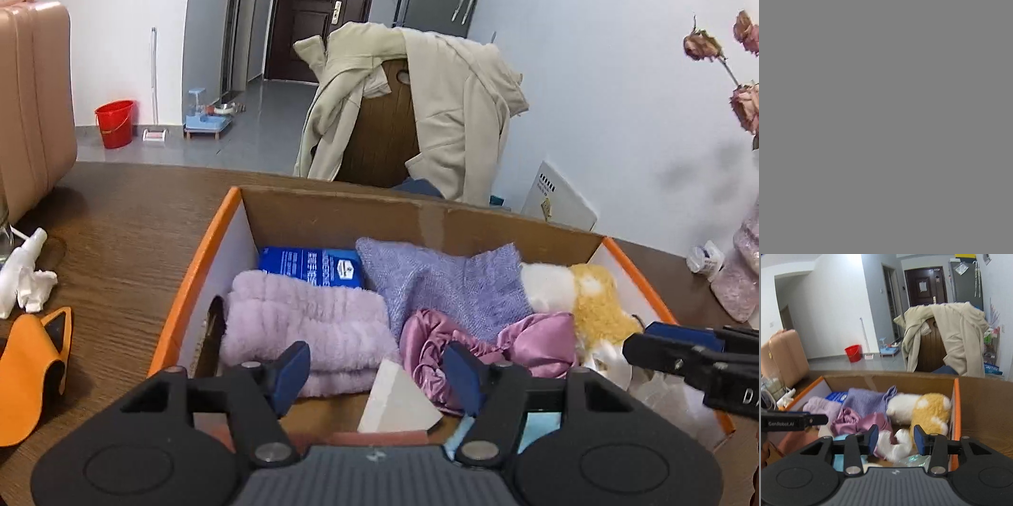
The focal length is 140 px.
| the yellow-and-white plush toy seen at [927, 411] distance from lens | 20 centimetres |
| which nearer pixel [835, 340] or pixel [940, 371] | Pixel [940, 371] |
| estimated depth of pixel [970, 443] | 7 centimetres |
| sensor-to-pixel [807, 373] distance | 58 centimetres |
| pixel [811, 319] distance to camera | 306 centimetres |
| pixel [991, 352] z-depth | 144 centimetres |
